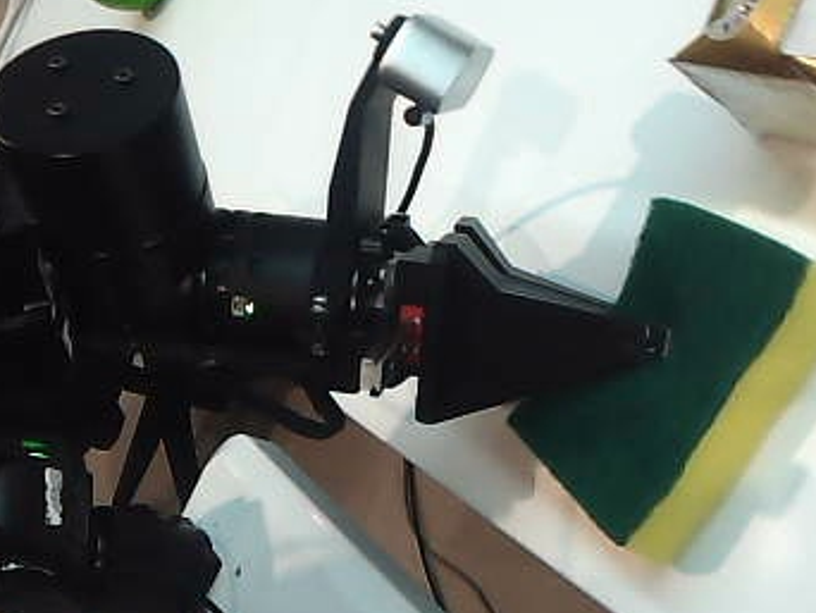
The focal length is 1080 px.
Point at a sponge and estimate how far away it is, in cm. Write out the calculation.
Pixel: (721, 385)
Edge pixels: (586, 510), (768, 236)
Size in pixels = sqrt((768 - 586)^2 + (510 - 236)^2) = 329 px
Real size: about 10.2 cm
Distance = focal length * real size / size in pixels = 1080 * 10.2 / 329 = 33.5 cm
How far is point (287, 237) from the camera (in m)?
0.36
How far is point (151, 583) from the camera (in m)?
0.55
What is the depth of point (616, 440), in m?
0.35
